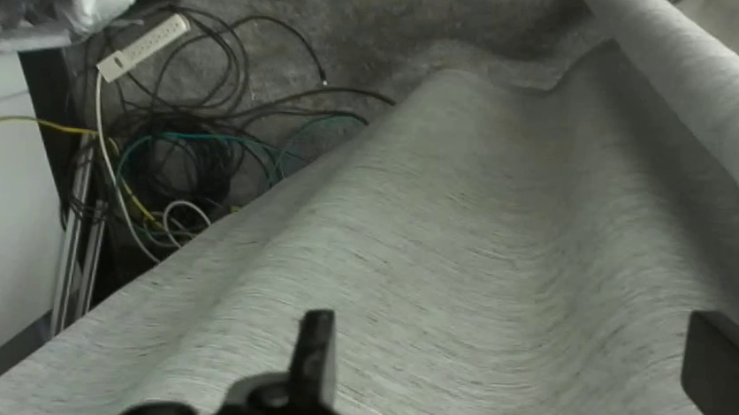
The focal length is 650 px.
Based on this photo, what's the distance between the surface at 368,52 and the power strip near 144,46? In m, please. about 0.55 m
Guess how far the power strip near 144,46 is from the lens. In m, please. about 1.61 m
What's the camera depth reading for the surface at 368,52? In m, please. about 1.49 m
